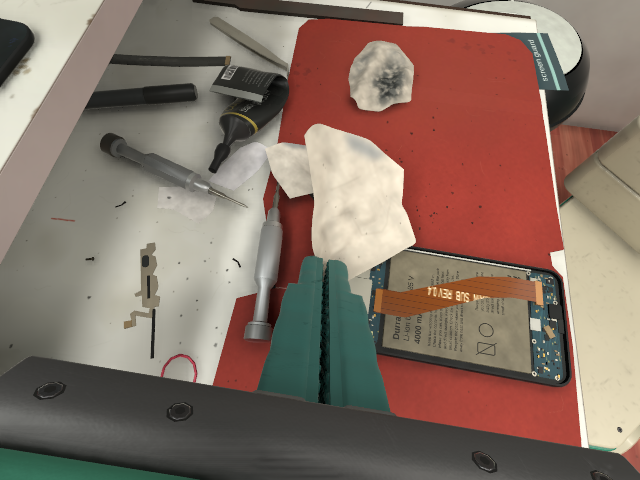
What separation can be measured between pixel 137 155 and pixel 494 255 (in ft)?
0.832

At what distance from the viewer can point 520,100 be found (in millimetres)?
286

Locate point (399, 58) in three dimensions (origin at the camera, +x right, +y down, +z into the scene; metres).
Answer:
(0.066, -0.152, 0.295)

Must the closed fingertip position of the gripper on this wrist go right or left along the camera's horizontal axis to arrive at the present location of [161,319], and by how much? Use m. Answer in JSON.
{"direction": "left", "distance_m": 0.098}

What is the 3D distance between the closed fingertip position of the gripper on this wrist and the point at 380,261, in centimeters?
4.1

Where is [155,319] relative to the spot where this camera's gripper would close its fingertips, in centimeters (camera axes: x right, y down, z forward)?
(-10.1, 2.7, 0.7)

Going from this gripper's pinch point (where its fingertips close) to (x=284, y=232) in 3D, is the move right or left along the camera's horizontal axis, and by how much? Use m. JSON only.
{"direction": "left", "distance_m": 0.025}

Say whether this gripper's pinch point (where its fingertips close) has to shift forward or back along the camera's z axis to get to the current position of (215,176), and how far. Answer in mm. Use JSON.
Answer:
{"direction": "forward", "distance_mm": 47}

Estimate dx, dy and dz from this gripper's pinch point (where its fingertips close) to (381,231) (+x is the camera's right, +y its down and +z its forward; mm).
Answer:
(37, -27, 14)

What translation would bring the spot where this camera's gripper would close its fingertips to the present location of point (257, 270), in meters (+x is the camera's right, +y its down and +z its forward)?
(-0.039, -0.003, 0.006)

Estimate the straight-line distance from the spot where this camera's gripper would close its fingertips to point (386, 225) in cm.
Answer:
5.3

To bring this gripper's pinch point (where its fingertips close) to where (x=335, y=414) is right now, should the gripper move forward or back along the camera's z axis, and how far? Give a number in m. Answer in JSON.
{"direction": "back", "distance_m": 0.135}

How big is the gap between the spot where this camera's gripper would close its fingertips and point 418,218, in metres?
0.084

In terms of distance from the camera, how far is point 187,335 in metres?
0.211

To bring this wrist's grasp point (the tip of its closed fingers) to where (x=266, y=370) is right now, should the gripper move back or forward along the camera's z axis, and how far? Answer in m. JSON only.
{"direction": "back", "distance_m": 0.109}

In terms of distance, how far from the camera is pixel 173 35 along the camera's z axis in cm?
31.0

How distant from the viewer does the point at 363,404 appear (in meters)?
0.092

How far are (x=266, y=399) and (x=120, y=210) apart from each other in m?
0.218

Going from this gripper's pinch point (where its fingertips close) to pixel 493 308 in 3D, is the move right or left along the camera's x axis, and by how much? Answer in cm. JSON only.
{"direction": "right", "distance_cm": 10.4}

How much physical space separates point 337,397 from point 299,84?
259 millimetres
